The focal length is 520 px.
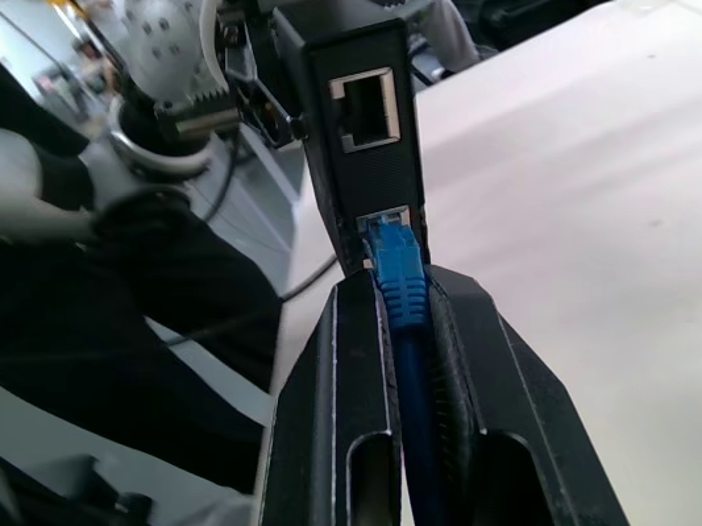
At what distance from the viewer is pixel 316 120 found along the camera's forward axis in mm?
104

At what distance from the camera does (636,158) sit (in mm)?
330

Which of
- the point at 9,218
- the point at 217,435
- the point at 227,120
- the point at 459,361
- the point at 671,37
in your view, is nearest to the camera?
the point at 459,361

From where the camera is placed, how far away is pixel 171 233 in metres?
0.347

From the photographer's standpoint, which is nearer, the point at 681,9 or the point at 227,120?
the point at 227,120

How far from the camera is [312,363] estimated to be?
0.230ft

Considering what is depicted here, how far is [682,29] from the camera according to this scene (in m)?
0.419

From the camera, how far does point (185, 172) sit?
33.2 centimetres

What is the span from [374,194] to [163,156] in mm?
248

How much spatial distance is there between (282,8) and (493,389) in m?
0.101

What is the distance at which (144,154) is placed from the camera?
1.036 feet

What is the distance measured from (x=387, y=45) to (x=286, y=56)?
0.029 m

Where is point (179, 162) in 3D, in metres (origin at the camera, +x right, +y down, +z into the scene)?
(-0.108, -0.063, 0.327)

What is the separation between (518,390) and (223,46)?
154 millimetres

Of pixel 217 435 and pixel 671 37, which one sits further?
pixel 217 435

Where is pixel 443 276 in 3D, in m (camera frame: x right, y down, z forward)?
(0.016, 0.002, 0.090)

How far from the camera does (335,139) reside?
10.5 centimetres

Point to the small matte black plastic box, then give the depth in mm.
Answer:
(352,128), 105 mm
